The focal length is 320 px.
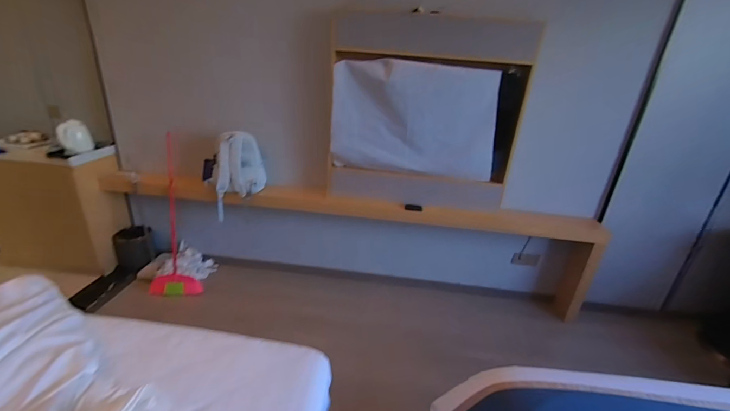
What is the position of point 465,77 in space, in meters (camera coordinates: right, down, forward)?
(0.539, -0.691, 1.742)

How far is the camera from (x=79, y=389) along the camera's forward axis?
0.856 meters

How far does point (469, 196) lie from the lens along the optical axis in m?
2.016

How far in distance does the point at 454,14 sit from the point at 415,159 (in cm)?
77.1

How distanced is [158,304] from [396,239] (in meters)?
1.654

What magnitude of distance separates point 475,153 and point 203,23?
1693 mm

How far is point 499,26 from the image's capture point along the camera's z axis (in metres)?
1.621

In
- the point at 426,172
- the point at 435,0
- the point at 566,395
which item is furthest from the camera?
the point at 426,172

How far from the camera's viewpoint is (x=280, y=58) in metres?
1.831

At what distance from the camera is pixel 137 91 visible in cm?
211.9

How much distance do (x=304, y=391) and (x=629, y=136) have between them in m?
2.054

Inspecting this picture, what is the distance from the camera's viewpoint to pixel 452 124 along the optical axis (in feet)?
6.033

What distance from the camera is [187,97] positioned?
1.992 m

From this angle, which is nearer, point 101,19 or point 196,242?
point 101,19

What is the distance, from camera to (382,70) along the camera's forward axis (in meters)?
1.759

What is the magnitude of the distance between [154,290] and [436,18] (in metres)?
2.423

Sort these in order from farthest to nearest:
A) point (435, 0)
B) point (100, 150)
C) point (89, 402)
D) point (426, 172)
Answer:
point (100, 150) > point (426, 172) > point (435, 0) > point (89, 402)

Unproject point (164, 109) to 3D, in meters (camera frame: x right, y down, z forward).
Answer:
(-1.295, -0.622, 2.090)

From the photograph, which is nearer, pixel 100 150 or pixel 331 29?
pixel 331 29

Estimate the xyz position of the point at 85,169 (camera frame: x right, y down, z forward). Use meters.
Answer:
(-1.878, -0.242, 2.172)

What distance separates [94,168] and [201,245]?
86.5 cm

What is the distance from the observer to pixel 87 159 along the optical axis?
216.1cm

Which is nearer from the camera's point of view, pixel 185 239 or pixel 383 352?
pixel 383 352
